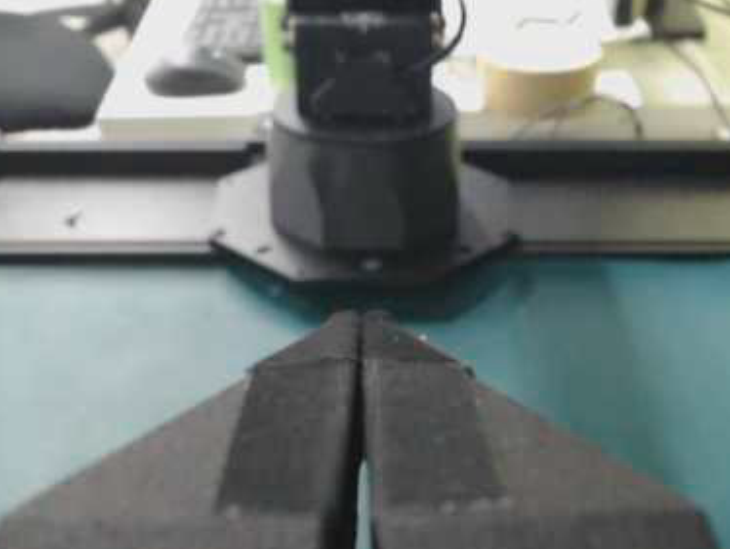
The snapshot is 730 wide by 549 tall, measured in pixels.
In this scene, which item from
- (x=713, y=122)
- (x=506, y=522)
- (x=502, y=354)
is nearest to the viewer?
(x=506, y=522)

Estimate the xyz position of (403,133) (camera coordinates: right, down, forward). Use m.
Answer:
(0.018, -0.068, 0.612)

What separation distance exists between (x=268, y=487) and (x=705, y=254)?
1.971 ft

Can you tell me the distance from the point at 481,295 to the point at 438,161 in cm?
7.0

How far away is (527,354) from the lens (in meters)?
0.579

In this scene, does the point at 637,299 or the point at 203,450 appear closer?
the point at 203,450

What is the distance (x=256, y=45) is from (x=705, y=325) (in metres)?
0.597

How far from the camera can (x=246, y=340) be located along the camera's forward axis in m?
0.613

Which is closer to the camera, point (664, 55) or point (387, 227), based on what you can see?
point (387, 227)

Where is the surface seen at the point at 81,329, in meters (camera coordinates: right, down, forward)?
(-0.140, 0.027, 0.627)

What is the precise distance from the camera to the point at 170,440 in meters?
0.108

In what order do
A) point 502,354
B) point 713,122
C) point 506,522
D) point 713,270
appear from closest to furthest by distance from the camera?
1. point 506,522
2. point 502,354
3. point 713,270
4. point 713,122

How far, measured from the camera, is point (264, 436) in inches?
4.21

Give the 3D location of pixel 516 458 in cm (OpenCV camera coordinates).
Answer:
(1.2, 1.5, 10.1)

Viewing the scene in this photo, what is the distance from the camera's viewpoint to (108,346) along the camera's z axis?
61.1 centimetres

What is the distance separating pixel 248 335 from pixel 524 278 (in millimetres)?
143

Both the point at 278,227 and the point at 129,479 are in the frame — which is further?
the point at 278,227

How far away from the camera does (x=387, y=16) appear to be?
59.5 cm

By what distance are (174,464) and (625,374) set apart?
483mm

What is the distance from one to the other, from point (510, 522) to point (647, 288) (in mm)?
564

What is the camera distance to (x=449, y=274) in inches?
24.87

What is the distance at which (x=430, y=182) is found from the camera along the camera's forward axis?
63.2 centimetres

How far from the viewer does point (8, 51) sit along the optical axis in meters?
1.952
